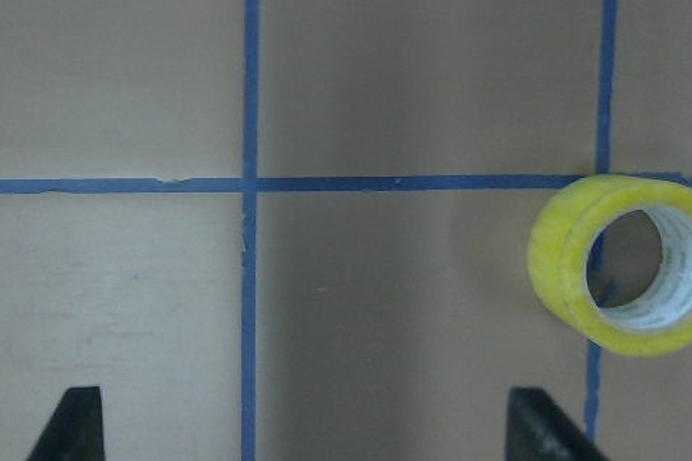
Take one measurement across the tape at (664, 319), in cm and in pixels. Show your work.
Actual span ≈ 11.3 cm
Edge pixels: (615, 175), (615, 351)
Apparent span = 351 - 175 = 176 px
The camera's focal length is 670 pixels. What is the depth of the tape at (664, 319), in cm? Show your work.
Distance from the camera = focal length · actual span / apparent span = 670 · 11.3 / 176 = 43.0 cm
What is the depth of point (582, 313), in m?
0.427
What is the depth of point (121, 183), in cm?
46.4
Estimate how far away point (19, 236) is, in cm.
46.9
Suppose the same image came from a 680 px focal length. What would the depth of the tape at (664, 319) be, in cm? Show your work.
Distance from the camera = focal length · actual span / apparent span = 680 · 11.3 / 176 = 43.7 cm
